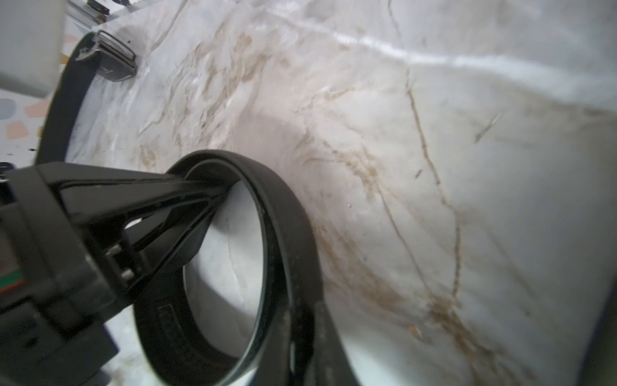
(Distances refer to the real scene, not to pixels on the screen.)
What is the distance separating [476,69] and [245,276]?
163 millimetres

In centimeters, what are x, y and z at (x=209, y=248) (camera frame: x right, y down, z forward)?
(-7.2, 4.0, 16.4)

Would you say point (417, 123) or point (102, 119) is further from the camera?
point (102, 119)

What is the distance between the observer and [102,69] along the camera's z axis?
0.280m

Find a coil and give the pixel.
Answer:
(291, 240)

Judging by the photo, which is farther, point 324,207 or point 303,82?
point 303,82

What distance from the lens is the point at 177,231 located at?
0.451 feet

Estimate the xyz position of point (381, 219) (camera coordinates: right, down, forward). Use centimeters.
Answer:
(3.9, 1.3, 10.7)

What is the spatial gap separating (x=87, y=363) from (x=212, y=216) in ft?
0.318

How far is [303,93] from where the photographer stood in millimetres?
144

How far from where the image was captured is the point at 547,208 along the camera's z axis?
3.11 inches

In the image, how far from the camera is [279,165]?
0.144 meters

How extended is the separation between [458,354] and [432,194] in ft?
0.197

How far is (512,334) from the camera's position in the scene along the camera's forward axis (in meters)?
0.078

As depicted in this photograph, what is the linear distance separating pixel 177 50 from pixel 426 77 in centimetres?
26.0

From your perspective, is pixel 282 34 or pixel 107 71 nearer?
pixel 282 34

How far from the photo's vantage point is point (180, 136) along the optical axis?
21.0 centimetres

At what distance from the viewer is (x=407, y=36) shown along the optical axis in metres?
0.115
